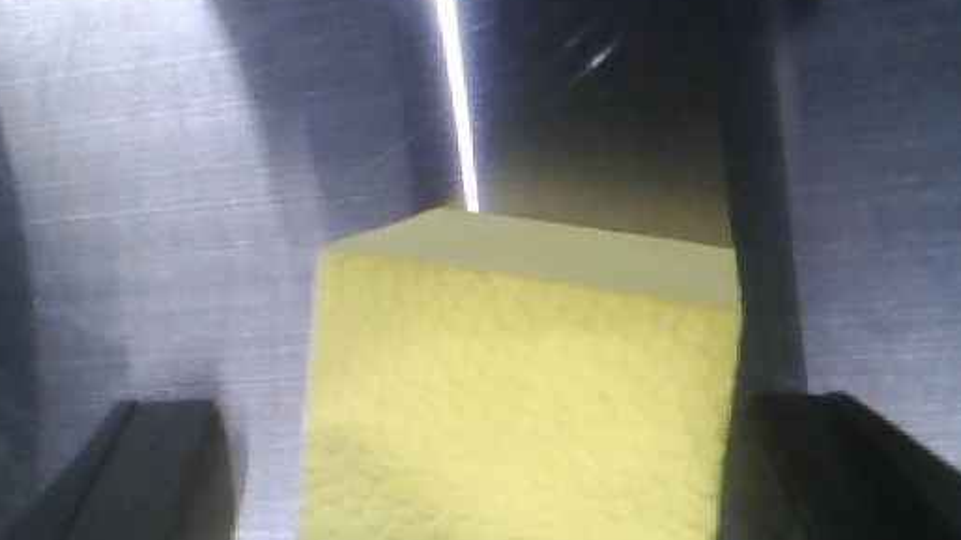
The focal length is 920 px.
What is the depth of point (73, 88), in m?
0.21
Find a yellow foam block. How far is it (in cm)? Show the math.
Position in the image: (522, 382)
Edge pixels: (306, 428), (718, 477)
Apparent size = √((718 − 306)² + (477 − 428)²) = 415 px
Real size ≈ 4.9 cm
Depth = focal length × real size ÷ apparent size = 920 × 4.9 ÷ 415 = 10.9 cm
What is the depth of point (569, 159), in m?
0.18
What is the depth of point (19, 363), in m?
0.22
